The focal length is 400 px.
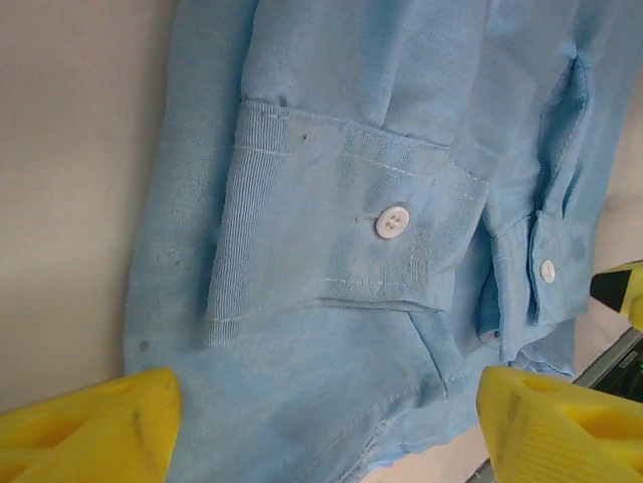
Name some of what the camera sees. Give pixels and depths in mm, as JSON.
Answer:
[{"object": "buttoned cuff", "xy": [392, 221], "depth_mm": 122}]

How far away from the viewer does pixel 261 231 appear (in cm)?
9.3

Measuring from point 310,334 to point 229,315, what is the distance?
0.117ft

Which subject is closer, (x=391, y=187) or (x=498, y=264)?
(x=391, y=187)

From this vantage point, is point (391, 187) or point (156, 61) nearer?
point (156, 61)

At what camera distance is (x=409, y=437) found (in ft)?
0.559

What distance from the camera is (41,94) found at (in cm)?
7.5

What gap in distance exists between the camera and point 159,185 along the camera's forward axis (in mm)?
87

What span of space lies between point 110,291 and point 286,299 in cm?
4.3

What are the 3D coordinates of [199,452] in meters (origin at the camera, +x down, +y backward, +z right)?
(0.056, -0.104, -0.033)

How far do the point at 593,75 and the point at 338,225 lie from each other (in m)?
0.140

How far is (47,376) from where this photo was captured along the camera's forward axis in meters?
0.088

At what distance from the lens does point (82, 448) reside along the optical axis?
6.0cm

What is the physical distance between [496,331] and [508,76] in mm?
108

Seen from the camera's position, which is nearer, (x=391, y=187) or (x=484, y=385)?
(x=484, y=385)

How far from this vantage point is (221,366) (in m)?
0.106

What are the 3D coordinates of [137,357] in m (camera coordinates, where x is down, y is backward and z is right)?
(0.028, -0.094, -0.044)

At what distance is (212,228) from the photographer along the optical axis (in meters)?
0.094
